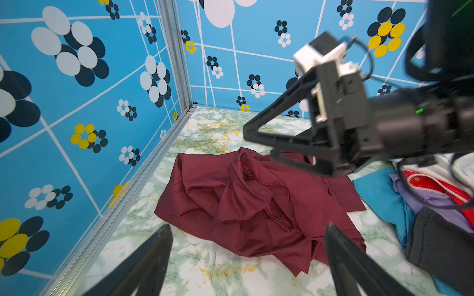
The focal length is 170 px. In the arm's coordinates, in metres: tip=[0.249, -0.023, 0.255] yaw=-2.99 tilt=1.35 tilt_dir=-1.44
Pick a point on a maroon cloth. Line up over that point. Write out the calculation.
Maroon cloth: at (241, 200)
Going straight down, the gripper lands: below the image
Offset right in the image ≈ 0.007 m
Offset up in the image ≈ 0.122 m
Image right, in the arm's axes = (cos(yaw), sin(yaw)) = (cos(-2.99), sin(-2.99)) = (-0.989, -0.151)
Image up, in the arm's axes = (-sin(yaw), cos(yaw)) = (0.151, -0.989)
Move = offset right × image right + offset up × image up = 0.007 × (-0.989, -0.151) + 0.122 × (0.151, -0.989) = (0.011, -0.122) m
Target = tip + move = (0.249, -0.023) + (0.011, -0.122) = (0.260, -0.145) m
Distance to move = √(0.011² + (-0.122)²) = 0.122 m
Lined up already (within 0.02 m)? 0.122 ≥ 0.02, so no
